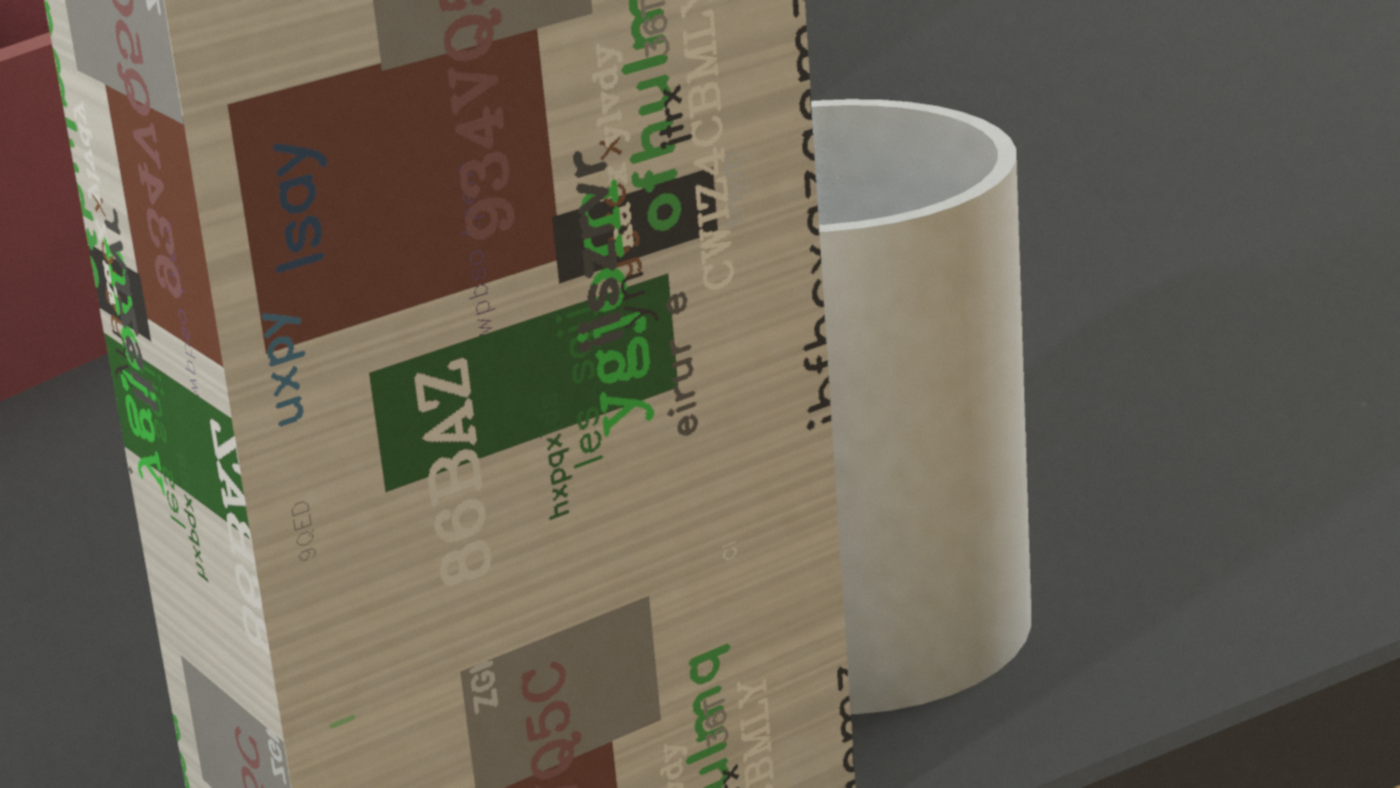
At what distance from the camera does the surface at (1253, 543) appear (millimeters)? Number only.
518

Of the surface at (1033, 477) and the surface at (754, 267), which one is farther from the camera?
surface at (1033, 477)

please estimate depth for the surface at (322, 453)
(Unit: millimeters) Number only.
365

